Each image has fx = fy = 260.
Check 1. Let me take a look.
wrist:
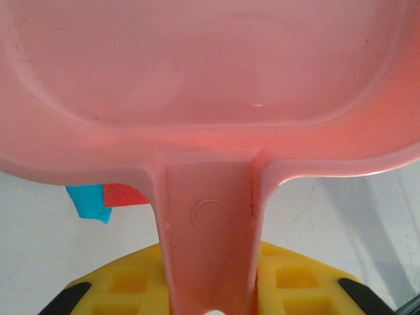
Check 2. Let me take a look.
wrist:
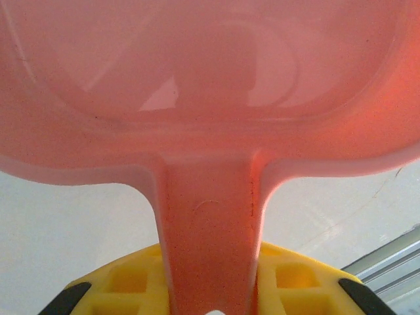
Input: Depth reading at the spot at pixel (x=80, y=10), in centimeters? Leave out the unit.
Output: 7.6
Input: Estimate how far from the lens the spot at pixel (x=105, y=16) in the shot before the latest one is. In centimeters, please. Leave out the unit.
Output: 7.6
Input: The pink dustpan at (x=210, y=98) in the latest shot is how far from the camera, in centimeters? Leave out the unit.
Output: 8.2
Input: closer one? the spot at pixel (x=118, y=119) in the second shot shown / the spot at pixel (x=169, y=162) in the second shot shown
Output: spot at pixel (x=169, y=162) in the second shot shown
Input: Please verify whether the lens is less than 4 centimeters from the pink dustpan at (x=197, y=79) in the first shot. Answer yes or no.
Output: No
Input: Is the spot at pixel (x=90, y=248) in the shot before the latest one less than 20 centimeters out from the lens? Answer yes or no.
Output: No
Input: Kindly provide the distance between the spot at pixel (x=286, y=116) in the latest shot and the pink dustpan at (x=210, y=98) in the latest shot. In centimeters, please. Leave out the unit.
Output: 2.5
